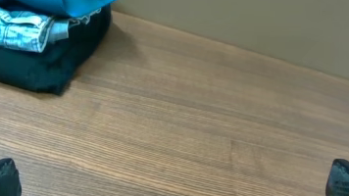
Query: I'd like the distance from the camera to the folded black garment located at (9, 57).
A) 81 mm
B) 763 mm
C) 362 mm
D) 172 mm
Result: C
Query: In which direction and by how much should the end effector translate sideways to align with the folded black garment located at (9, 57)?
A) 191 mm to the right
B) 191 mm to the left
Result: B
